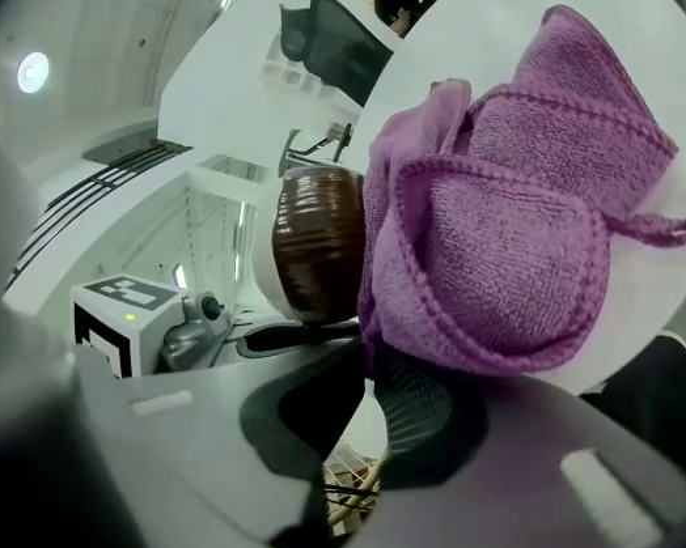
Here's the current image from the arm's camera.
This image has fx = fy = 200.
The 3D distance between the surface at (500, 213) and the surface at (303, 131) comes to 253 cm.
By my estimate, the surface at (274, 114) is 264 cm from the camera.
In camera coordinates, the surface at (303, 111) has a depth of 264 cm.
The camera is separated from the surface at (500, 213) by 6 cm.
The range from the camera to the surface at (423, 379) is 7 cm.
